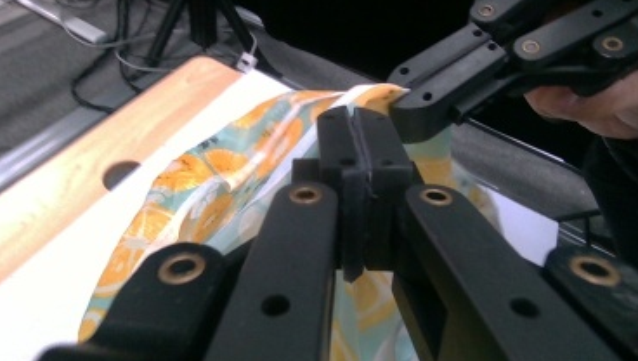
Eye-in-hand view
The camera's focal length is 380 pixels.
Depth-wise, which is further back, the surface at 40,321 or the surface at 472,136?
surface at 472,136

Depth-wise, which is further back, the surface at 321,216 or the surface at 314,84?
surface at 314,84

Depth-wise, which is further back, the surface at 262,249 or the surface at 170,49?
surface at 170,49

How far away from the viewer does the surface at 25,151 sit (cm)?
114.4

For the log: distance between the surface at 472,136 and the surface at 321,216 (cm)?
149.7

